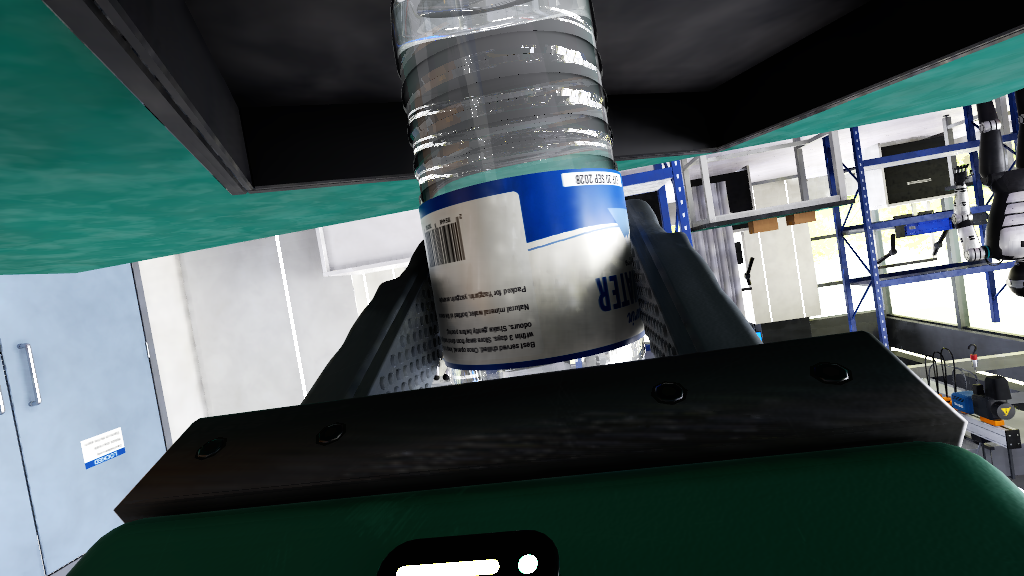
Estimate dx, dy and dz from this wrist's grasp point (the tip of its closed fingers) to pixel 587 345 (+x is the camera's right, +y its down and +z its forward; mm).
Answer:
(11, 31, -57)

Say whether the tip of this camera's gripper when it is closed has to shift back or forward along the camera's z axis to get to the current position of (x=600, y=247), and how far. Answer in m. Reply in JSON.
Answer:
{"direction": "back", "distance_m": 0.054}

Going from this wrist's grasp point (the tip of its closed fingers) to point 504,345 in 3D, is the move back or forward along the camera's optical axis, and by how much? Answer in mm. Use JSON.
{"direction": "back", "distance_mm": 56}

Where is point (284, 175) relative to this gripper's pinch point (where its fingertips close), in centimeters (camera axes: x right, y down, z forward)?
(-12.6, -4.3, 6.6)

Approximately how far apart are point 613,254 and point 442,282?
0.160 feet

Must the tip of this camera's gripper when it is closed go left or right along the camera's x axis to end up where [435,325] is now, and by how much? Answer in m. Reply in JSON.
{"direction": "left", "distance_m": 0.033}

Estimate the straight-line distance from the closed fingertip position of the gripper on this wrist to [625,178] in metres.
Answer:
2.790

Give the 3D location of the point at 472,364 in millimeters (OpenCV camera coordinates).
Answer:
(-11, 21, 135)

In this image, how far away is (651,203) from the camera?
6605 millimetres

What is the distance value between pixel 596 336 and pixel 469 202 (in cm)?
4.9

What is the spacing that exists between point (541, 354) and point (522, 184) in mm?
44

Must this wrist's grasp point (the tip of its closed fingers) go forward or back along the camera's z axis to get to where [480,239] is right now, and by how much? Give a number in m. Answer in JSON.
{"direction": "back", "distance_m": 0.057}

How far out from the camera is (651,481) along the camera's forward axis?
5.4 centimetres

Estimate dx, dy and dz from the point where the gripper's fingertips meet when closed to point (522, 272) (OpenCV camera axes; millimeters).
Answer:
(-6, 11, -59)

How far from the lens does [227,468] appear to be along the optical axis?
0.072 meters

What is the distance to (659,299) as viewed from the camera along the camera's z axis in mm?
110

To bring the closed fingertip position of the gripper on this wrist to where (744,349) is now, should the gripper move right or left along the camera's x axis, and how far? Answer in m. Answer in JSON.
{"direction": "right", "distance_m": 0.025}

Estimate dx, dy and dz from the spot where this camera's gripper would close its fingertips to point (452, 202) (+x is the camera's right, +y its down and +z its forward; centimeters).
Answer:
(-2.5, -0.8, -5.3)

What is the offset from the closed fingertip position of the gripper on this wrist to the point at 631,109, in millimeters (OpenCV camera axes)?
(71, -103, 138)

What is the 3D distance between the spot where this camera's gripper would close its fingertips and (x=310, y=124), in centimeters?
15.2
